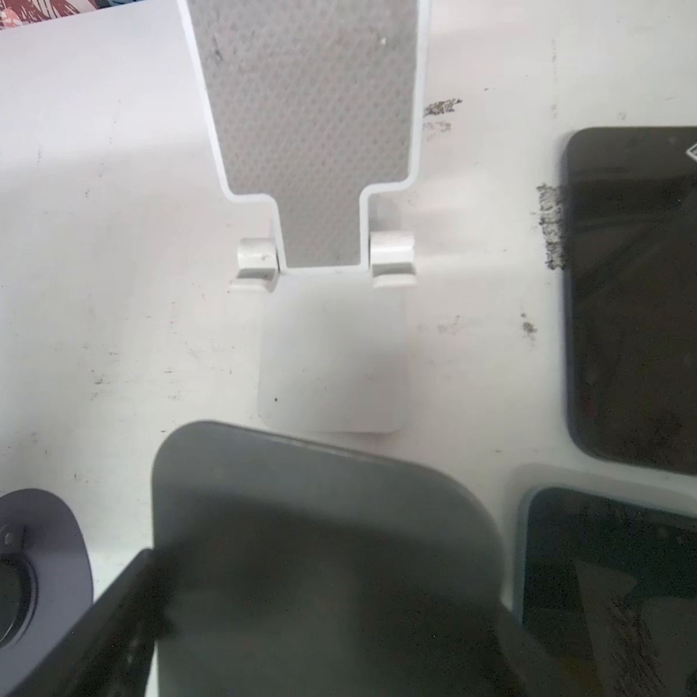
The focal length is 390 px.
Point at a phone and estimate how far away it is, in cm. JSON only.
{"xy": [681, 400], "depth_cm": 14.9}
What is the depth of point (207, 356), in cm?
19.5
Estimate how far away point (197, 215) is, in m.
0.23
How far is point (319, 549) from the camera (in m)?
0.07
